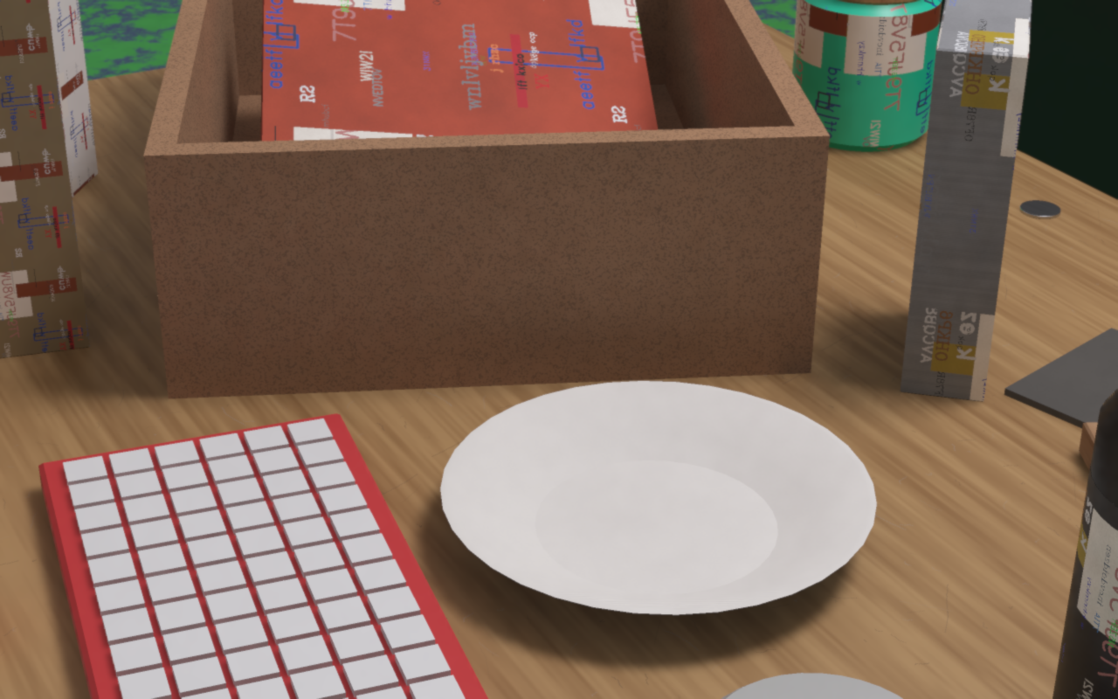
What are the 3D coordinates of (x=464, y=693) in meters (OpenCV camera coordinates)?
(-0.033, 0.120, 0.665)

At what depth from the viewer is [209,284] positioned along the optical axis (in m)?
0.850

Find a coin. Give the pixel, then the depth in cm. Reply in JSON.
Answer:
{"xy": [1039, 210], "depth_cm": 106.7}

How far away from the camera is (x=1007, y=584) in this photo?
2.460 feet

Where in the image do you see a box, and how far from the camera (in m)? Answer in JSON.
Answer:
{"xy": [965, 196], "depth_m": 0.834}

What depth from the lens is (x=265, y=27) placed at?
107.8 cm

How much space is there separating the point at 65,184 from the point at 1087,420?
1.567 ft

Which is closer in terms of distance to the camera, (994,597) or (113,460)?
(994,597)

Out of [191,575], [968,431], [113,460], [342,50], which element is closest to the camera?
[191,575]

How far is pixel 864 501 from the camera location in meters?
0.763

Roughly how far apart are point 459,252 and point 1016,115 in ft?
0.818

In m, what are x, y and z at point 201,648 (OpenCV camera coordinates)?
(-0.128, 0.107, 0.681)

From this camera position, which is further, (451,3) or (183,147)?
(451,3)

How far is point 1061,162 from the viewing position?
1422 mm

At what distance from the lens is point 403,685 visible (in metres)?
0.668

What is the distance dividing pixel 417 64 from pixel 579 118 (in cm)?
9.7

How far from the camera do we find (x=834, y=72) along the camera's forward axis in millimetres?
1124

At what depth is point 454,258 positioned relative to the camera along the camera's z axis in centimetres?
85.5

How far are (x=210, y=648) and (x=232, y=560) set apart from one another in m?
0.058
